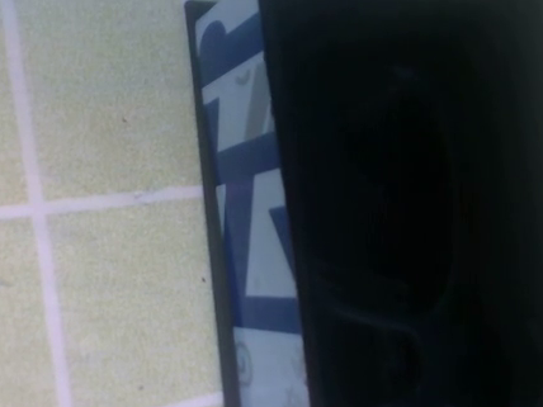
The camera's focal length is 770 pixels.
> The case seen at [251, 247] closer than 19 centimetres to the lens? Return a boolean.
true
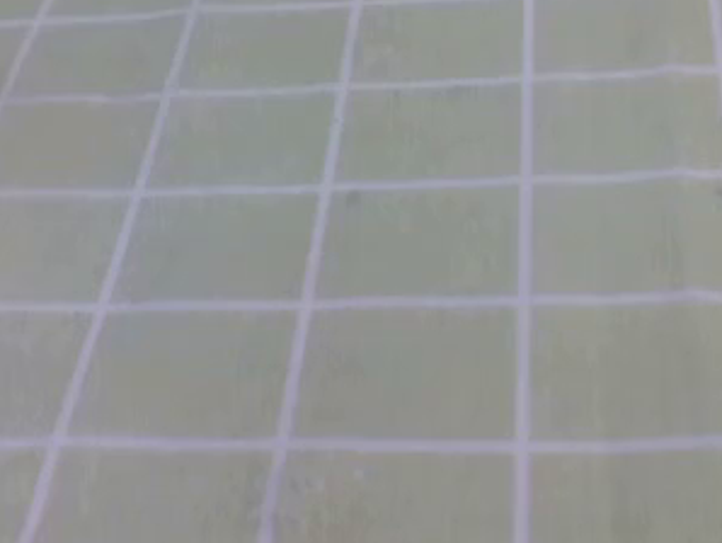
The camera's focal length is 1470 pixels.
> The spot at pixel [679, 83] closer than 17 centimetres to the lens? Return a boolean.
false
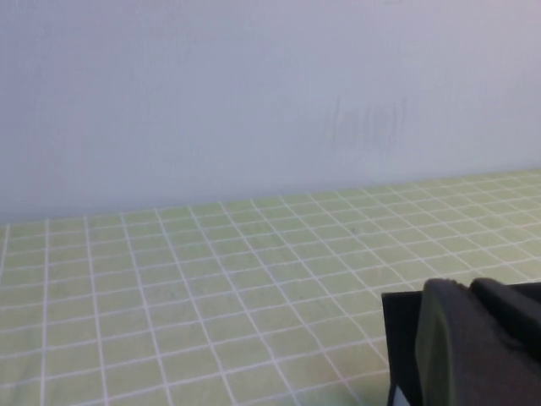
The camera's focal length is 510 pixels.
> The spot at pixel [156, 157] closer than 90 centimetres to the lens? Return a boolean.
true
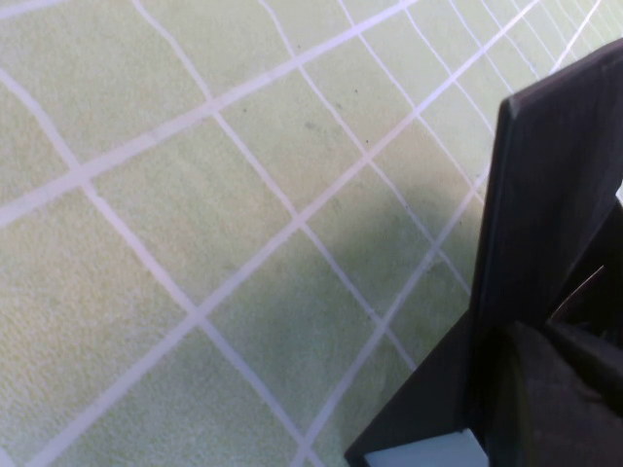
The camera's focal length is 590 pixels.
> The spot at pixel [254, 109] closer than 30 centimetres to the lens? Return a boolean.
true
